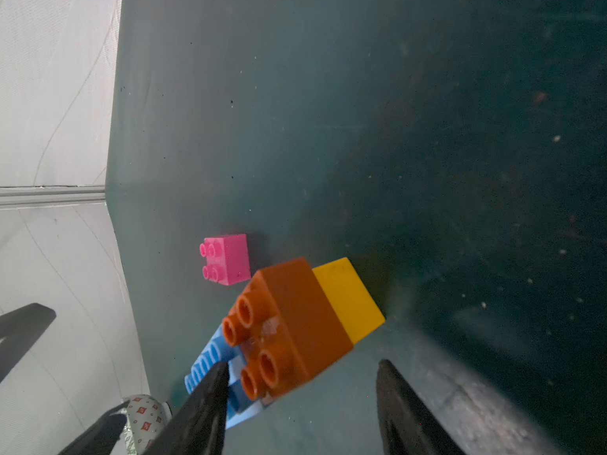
Fingertips to the pink brick at (224, 249), what's the distance, in mm? Reply in plain English. The pink brick at (224, 249) is 110 mm away.
What's the distance from the claw tips to the yellow lego brick at (356, 309), in mm? Reply in plain English. That's about 36 mm.
In the image from the wrist camera, what shift lines the gripper up on the orange brick at (282, 324), in mm? Reply in plain English. The offset is 4 mm left and 29 mm up.
